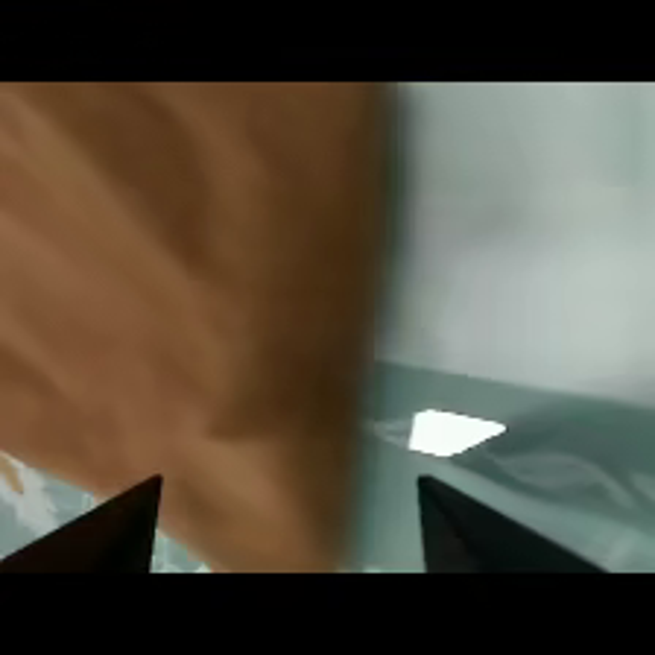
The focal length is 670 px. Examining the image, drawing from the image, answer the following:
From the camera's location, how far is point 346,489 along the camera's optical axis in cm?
20.5

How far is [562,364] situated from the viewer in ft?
0.442

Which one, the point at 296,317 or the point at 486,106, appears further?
the point at 296,317

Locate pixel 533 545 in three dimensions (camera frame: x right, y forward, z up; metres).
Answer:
(0.054, 0.144, -0.039)

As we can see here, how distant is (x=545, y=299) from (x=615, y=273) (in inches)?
0.57

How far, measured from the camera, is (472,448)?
16.4 centimetres

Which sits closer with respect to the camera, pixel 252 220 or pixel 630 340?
pixel 630 340

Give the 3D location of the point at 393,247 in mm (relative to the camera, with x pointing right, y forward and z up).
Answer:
(24, 149, 26)

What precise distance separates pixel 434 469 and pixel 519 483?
0.024 m

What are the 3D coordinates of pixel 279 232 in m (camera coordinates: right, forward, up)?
(-0.001, 0.170, 0.033)

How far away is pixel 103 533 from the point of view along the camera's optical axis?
15.0 centimetres

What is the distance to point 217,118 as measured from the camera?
0.165 metres

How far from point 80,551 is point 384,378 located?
8.4cm

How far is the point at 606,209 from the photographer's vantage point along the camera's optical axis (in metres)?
0.114

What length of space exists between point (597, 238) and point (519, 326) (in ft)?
0.083

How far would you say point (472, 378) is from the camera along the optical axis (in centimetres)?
15.3

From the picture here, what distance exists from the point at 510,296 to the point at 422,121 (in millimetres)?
39

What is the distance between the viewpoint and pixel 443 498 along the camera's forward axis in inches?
6.97

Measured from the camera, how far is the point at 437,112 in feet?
0.416
